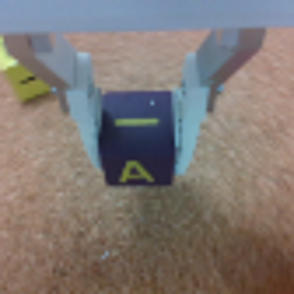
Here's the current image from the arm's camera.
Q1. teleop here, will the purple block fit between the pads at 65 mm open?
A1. Yes

